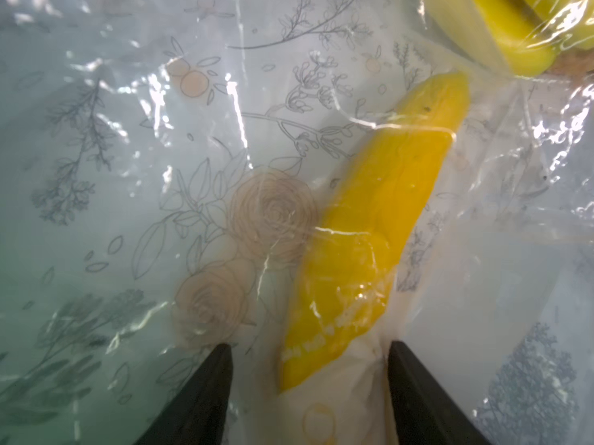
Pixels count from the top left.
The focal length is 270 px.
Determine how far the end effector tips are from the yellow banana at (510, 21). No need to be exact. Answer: I estimate 18 cm.
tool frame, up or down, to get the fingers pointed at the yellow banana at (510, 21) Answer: The gripper should go up.
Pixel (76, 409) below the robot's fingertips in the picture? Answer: Yes.
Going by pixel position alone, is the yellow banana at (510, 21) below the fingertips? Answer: No.
